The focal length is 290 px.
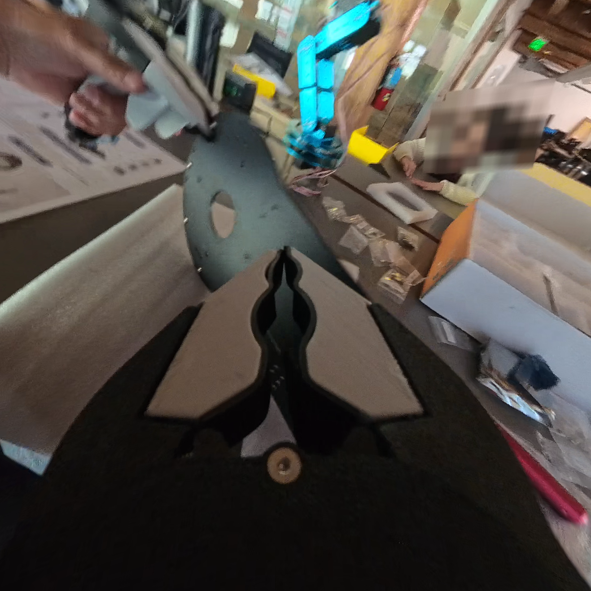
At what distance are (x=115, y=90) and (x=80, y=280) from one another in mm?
176

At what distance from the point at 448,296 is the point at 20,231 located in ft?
1.575

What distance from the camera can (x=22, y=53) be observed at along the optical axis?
0.724 ft

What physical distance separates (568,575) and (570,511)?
32.1 cm

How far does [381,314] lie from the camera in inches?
3.65

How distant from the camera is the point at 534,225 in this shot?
2.351 feet

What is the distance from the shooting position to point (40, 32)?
211 millimetres

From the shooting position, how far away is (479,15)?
437.1 cm

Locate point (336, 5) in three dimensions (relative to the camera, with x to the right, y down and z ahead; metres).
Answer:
(0.059, -0.418, 0.398)

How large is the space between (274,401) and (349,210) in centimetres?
39.1

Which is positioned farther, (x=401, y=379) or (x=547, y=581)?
(x=401, y=379)

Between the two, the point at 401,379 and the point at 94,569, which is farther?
the point at 401,379

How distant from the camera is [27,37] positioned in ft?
0.696

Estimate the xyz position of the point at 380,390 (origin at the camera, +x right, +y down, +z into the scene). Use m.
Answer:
(0.020, 0.022, 0.071)

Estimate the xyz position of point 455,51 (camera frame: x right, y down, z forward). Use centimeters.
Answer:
(259.9, -395.3, 456.2)

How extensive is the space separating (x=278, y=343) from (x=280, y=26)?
16.738ft

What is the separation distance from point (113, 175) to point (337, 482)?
436mm

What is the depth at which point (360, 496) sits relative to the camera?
0.163 ft

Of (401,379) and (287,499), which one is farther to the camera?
(401,379)

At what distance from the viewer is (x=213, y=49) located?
1.414ft

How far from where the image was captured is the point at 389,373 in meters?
0.074
